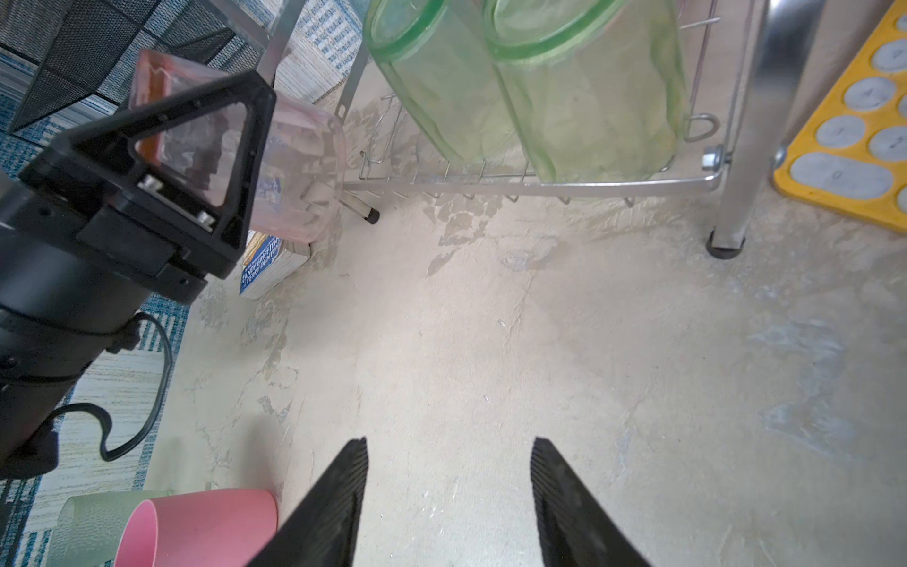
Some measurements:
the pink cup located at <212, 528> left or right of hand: left
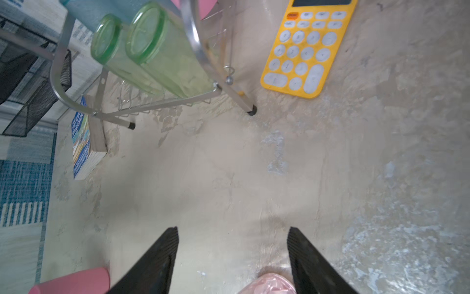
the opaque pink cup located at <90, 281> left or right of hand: left
